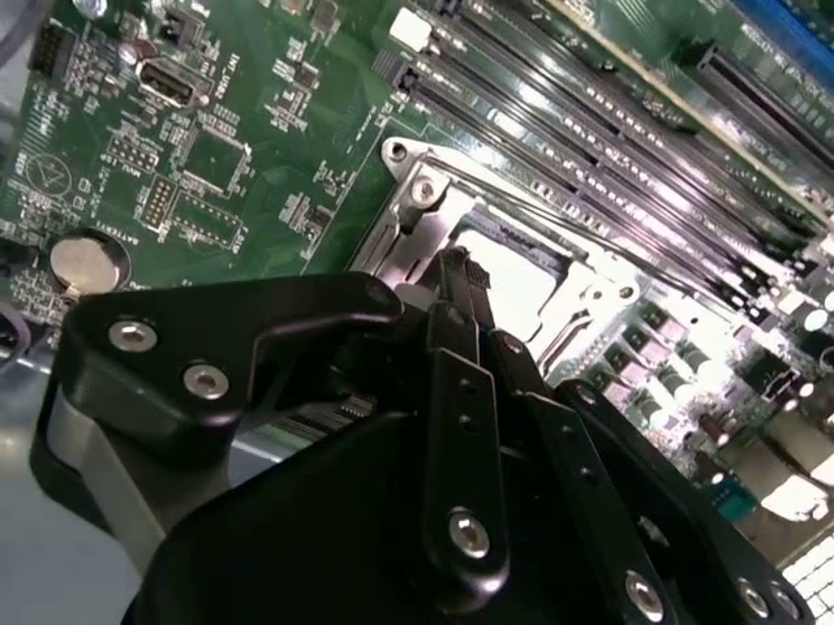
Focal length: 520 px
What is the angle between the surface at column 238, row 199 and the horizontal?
2 deg.

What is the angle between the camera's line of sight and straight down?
28 deg.

